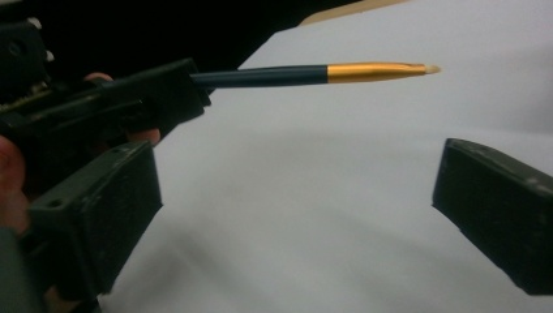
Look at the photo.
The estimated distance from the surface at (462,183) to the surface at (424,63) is 23 cm.
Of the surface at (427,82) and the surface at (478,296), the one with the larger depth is the surface at (427,82).
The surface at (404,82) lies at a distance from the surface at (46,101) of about 27 cm.
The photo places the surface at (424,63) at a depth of 27 cm.
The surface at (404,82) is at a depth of 27 cm.
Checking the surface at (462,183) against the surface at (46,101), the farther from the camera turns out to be the surface at (46,101).
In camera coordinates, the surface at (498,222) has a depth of 7 cm.
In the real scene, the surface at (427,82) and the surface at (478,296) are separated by 18 cm, point to point.
